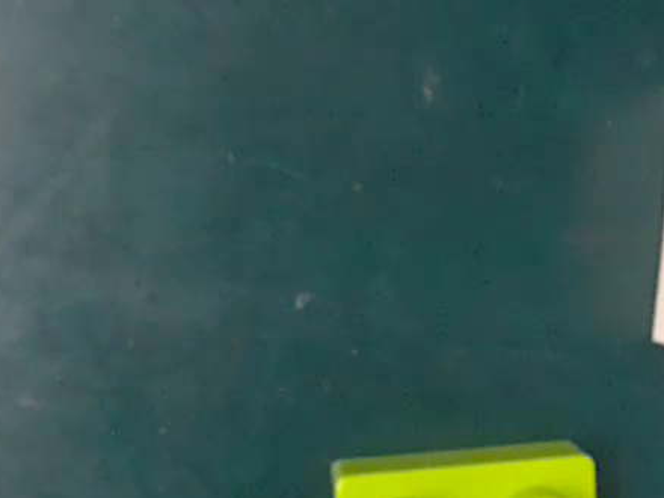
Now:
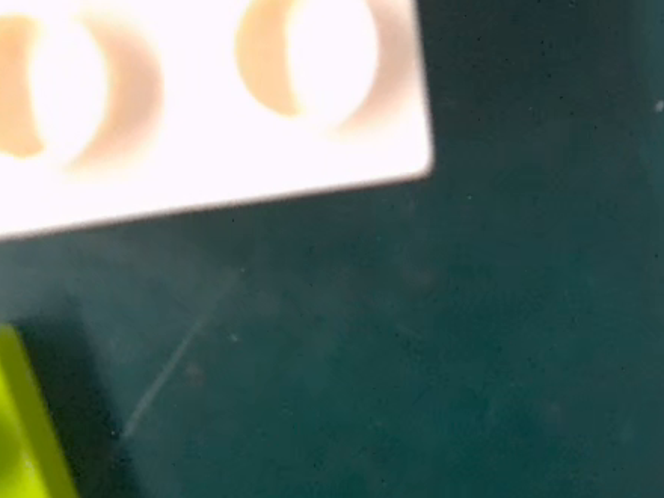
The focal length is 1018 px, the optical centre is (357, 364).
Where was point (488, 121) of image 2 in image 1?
out of view
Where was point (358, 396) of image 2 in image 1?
out of view
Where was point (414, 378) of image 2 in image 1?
out of view
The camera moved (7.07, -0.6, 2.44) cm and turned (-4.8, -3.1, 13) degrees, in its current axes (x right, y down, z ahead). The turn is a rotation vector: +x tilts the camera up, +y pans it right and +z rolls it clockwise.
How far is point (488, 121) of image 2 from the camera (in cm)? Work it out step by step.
Match in image 1: out of view, so can't triangulate
Estimated depth ≈ 10.9 cm
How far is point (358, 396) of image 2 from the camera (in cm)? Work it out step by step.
Match in image 1: out of view, so can't triangulate
Estimated depth ≈ 11.1 cm
